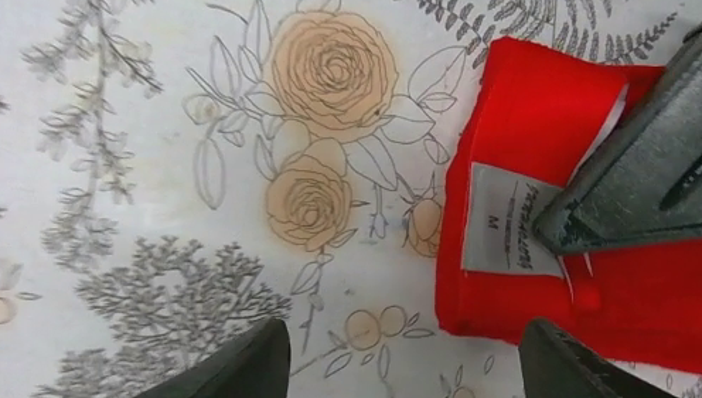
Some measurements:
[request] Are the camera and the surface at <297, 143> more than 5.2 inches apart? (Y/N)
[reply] Y
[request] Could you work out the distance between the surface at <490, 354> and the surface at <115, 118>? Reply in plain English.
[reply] Straight-line distance, the surface at <490, 354> to the surface at <115, 118>: 5.4 inches.
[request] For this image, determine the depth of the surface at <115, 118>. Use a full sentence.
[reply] The distance between the lens and the surface at <115, 118> is 7.1 inches.
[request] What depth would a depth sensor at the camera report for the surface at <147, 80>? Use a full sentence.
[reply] The z-distance from the camera to the surface at <147, 80> is 7.2 inches.
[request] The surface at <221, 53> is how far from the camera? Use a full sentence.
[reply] Along the camera's viewing axis, the surface at <221, 53> is 7.4 inches out.
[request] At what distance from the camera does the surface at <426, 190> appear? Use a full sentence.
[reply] Relative to the camera, the surface at <426, 190> sits at a depth of 7.8 inches.
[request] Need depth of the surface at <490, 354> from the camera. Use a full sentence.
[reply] The depth of the surface at <490, 354> is 7.8 inches.
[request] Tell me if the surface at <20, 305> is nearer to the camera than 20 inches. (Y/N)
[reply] Y
